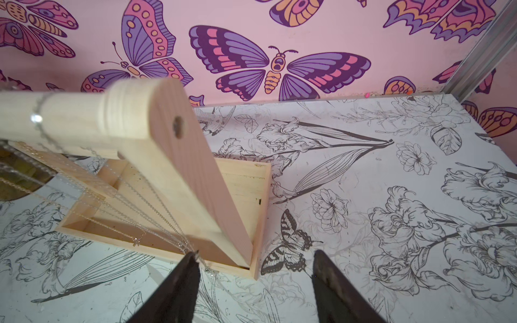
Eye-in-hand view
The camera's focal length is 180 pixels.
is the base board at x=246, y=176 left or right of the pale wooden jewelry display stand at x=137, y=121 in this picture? Right.
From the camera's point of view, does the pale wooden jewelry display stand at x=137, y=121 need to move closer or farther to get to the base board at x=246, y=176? Farther.
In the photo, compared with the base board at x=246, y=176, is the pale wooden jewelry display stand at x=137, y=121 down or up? Up.
